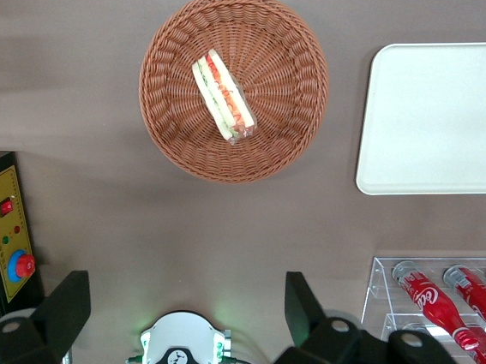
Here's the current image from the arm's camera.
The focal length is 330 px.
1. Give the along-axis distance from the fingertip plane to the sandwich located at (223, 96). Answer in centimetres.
34.0 centimetres
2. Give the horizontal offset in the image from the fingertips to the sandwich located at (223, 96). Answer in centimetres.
2.6 centimetres to the right
